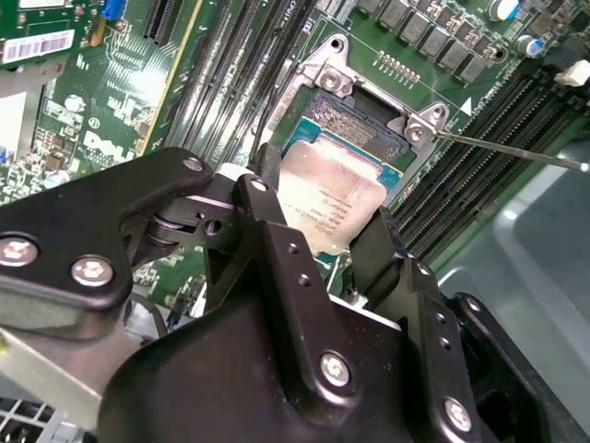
closer: the cpu at pixel (x=336, y=185) or the socket at pixel (x=359, y=115): cpu
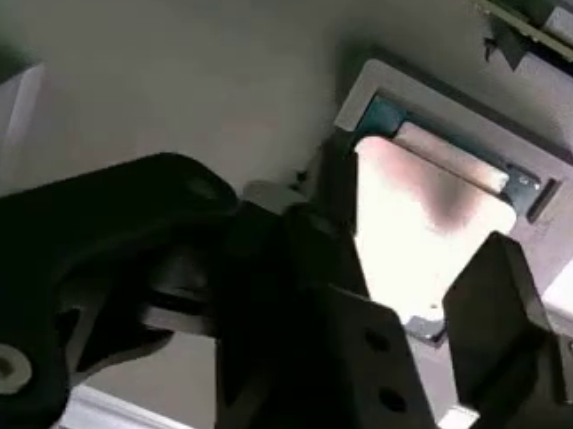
closer: point (x=536, y=273) or point (x=7, y=392): point (x=7, y=392)
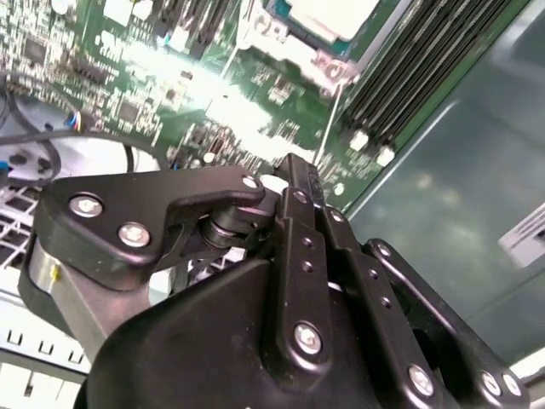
closer: point (x=334, y=16) or point (x=131, y=239): point (x=131, y=239)
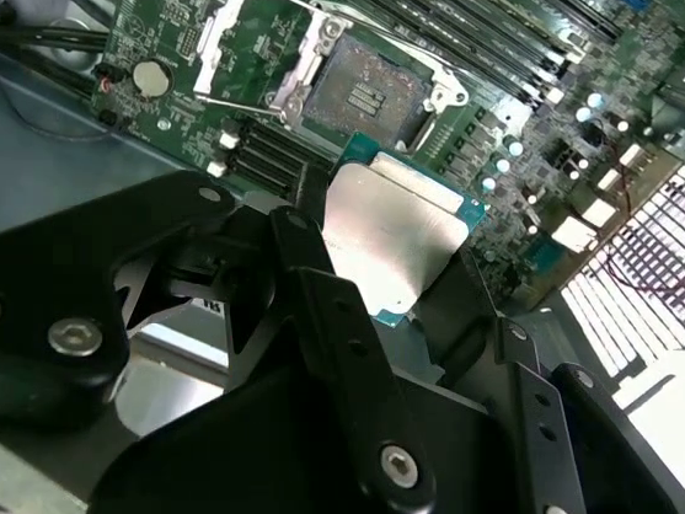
closer: point (x=209, y=411) or the cpu socket at pixel (x=367, y=86): point (x=209, y=411)
